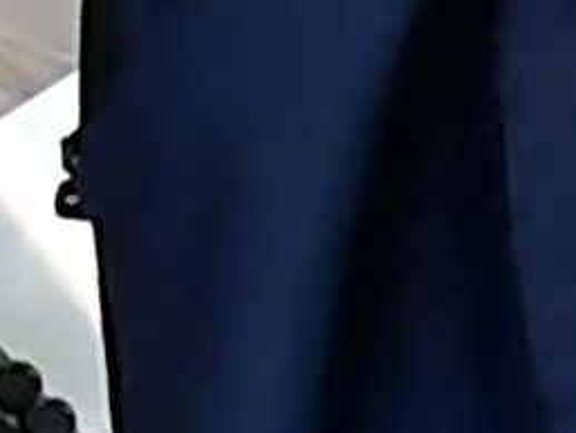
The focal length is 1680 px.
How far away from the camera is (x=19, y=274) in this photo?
3.347 ft

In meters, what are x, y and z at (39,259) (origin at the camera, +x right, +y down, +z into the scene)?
(-0.154, 0.026, 1.033)

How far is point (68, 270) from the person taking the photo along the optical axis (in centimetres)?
103.0

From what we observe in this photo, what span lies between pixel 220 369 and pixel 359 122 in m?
0.05

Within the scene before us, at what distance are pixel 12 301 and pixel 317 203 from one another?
77.1 centimetres

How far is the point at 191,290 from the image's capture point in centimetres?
28.0

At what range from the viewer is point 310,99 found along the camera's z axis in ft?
0.82

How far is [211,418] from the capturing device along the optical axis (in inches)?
11.16

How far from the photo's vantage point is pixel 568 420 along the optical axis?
0.24 meters

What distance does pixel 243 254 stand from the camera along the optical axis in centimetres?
26.4

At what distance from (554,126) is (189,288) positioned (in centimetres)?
7.3

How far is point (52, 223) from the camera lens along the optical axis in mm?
1041

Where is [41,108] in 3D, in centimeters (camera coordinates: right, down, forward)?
(-16.2, -7.1, 110.2)

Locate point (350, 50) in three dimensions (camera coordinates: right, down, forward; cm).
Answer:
(0.9, -2.4, 24.6)

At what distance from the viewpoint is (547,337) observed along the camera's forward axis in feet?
0.78
